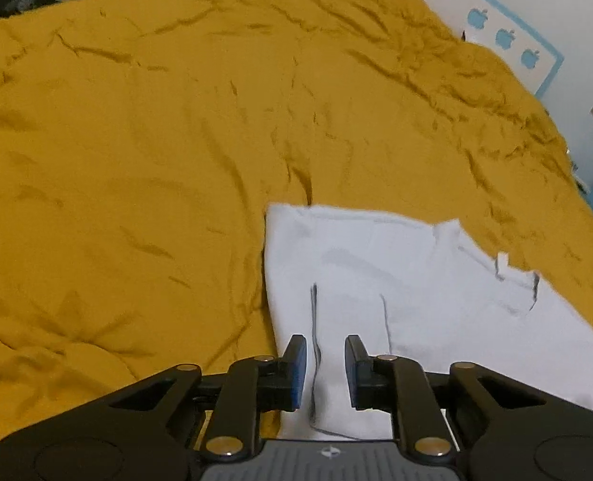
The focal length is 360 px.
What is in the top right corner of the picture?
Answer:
A white panel with blue apple shapes
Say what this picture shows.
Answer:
A black gripper is held open over a white piece of clothing lying on a creased, mustard-coloured bed cover.
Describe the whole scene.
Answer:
A white garment lies on a wrinkled mustard-yellow cloth that looks like a bedspread. A black two-fingered gripper reaches in from the bottom edge, with its open fingers over the garment. In the top right corner there is a white panel with a blue edge and blue apple shapes on it.
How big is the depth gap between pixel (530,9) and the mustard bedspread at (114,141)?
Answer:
34.0 inches.
